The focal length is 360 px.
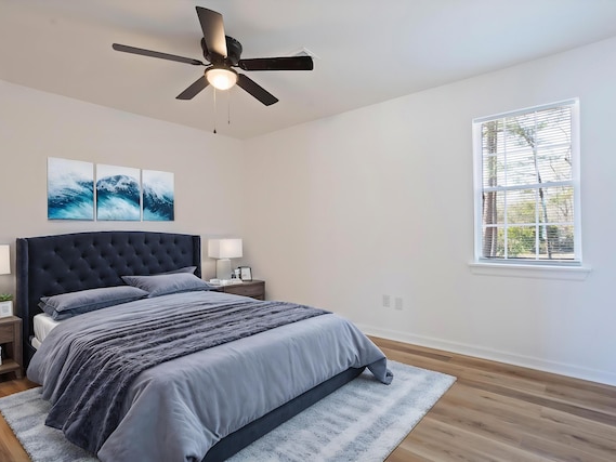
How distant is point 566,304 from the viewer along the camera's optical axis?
113 inches

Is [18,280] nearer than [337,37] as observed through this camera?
No

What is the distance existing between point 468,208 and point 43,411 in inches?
147

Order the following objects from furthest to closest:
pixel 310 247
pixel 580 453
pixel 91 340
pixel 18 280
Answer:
pixel 310 247, pixel 18 280, pixel 91 340, pixel 580 453

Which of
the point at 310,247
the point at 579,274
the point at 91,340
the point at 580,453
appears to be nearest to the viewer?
the point at 580,453

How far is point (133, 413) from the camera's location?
1.69m

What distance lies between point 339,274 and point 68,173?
10.2ft

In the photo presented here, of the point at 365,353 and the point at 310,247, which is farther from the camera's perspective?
the point at 310,247

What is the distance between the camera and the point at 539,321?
3.00 m

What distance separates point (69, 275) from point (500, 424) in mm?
3917

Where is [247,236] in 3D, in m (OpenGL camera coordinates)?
(-0.90, -0.08, -5.44)

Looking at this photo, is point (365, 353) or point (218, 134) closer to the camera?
point (365, 353)

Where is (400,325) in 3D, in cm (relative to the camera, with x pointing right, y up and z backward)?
(101, -103, -387)

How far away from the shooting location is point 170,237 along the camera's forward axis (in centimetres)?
448

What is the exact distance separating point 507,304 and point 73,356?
3388mm

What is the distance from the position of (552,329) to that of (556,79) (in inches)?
82.4

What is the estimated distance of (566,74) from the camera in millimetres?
2864

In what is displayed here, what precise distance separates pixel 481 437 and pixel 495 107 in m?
2.72

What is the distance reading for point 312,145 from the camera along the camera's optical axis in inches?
183

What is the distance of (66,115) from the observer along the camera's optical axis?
3.78 meters

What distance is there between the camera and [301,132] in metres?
4.75

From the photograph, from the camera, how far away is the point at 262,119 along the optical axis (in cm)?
450

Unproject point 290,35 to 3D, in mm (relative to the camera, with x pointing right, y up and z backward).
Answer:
(-123, 1426, -2619)
